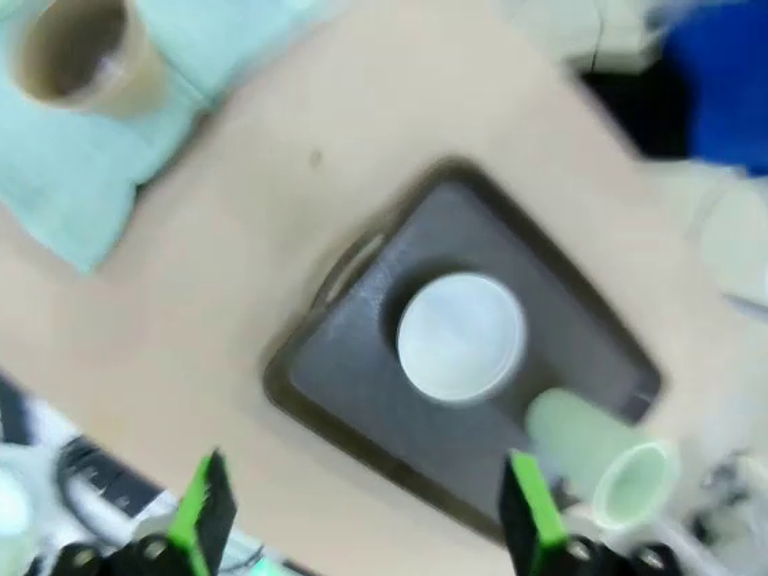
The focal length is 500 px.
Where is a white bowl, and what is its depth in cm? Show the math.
Position in the image: (460, 340)
Edges: (461, 273), (461, 401)
Size in the image = 401 - 273 = 128 px
True size ~ 11.5 cm
Distance = focal length * true size / size in the image = 500 * 11.5 / 128 = 44.9 cm
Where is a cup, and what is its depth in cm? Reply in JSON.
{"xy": [569, 429], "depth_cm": 43.8}
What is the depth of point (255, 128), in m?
0.40
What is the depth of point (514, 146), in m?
0.44
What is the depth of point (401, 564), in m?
0.56
